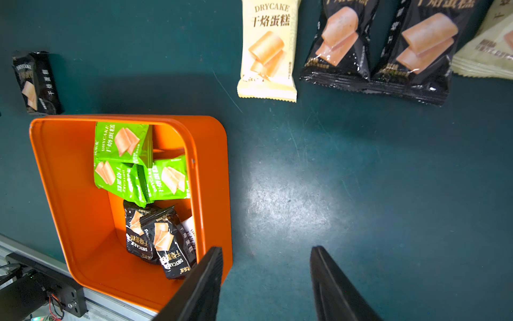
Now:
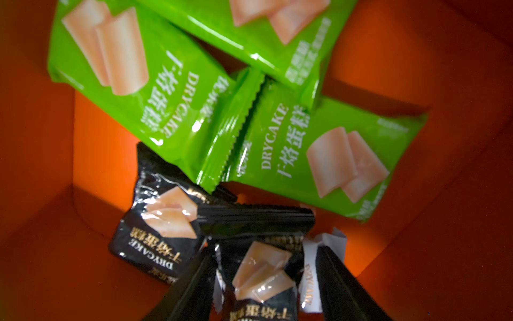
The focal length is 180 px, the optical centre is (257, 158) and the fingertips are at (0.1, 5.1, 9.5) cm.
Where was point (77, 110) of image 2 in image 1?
[109, 195]
